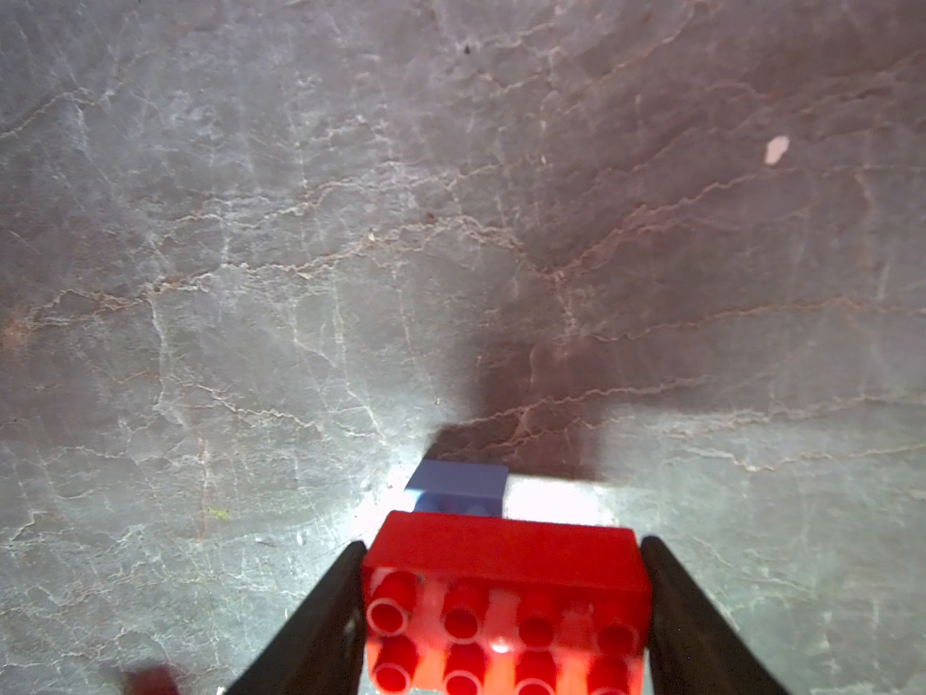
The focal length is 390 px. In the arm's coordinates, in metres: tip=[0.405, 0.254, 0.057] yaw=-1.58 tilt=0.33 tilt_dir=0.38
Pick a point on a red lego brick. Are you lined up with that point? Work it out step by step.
Red lego brick: pixel (510, 608)
Going straight down, the gripper lands at: (508, 566)
Error right in the picture ≈ 0.002 m
Error up in the picture ≈ 0.000 m
Picture right, in the arm's axes = (cos(yaw), sin(yaw)) = (cos(-1.58), sin(-1.58)) = (-0.009, -1.000)
Picture up, in the arm's axes = (-sin(yaw), cos(yaw)) = (1.000, -0.009)
Move = error right × picture right + error up × picture up = 0.002 × (-0.009, -1.000) + 0.000 × (1.000, -0.009) = (0.000, -0.002) m
Target = tip + move = (0.405, 0.254) + (0.000, -0.002) = (0.405, 0.252) m
Length of the move = √(0.000² + (-0.002)²) = 0.002 m
Lined up (within 0.02 m)? 0.002 < 0.02, so yes
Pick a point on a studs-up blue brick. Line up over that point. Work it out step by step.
Studs-up blue brick: pixel (448, 487)
Going straight down, the gripper lands at: (508, 566)
Error right in the picture ≈ -0.023 m
Error up in the picture ≈ 0.004 m
Picture right, in the arm's axes = (cos(yaw), sin(yaw)) = (cos(-1.58), sin(-1.58)) = (-0.009, -1.000)
Picture up, in the arm's axes = (-sin(yaw), cos(yaw)) = (1.000, -0.009)
Move = error right × picture right + error up × picture up = -0.023 × (-0.009, -1.000) + 0.004 × (1.000, -0.009) = (0.004, 0.023) m
Target = tip + move = (0.405, 0.254) + (0.004, 0.023) = (0.409, 0.277) m
Length of the move = √(0.004² + 0.023²) = 0.023 m
Lined up to begin with (within 0.02 m)? 0.023 ≥ 0.02, so no
